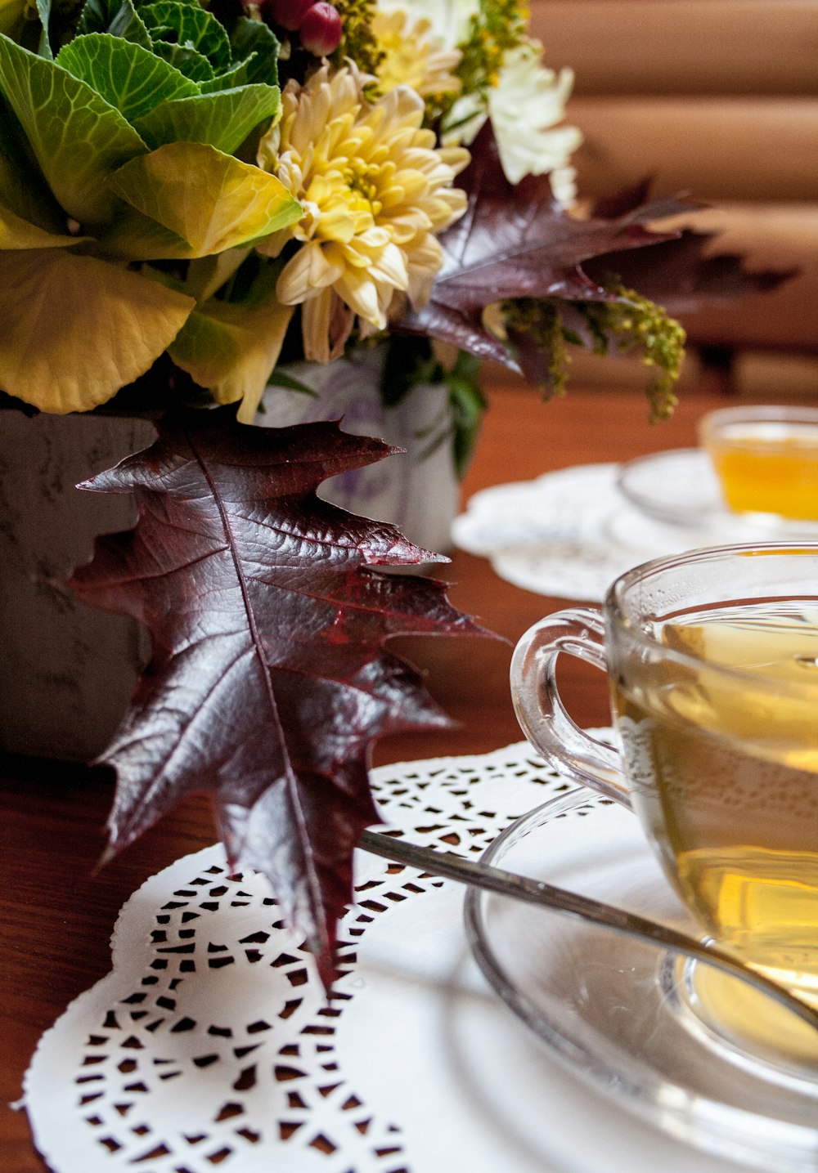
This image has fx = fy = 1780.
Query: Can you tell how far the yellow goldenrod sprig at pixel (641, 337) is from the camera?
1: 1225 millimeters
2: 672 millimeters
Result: 2
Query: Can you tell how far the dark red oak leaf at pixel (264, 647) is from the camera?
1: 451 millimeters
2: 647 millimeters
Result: 1
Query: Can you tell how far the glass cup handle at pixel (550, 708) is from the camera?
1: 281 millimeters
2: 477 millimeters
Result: 2
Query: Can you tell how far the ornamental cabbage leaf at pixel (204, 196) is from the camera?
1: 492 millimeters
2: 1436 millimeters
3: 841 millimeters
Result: 1
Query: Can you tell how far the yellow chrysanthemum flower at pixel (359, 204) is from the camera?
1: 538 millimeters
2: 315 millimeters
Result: 1
